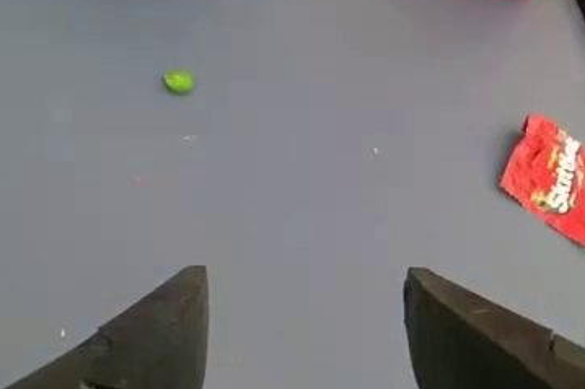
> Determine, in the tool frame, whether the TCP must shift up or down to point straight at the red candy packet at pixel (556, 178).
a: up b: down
b
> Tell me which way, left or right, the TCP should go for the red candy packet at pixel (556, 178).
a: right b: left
a
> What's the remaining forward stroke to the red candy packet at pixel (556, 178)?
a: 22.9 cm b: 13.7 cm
a
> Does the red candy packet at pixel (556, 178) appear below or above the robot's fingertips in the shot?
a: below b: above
b
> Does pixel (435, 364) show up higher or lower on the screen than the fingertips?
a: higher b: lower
b
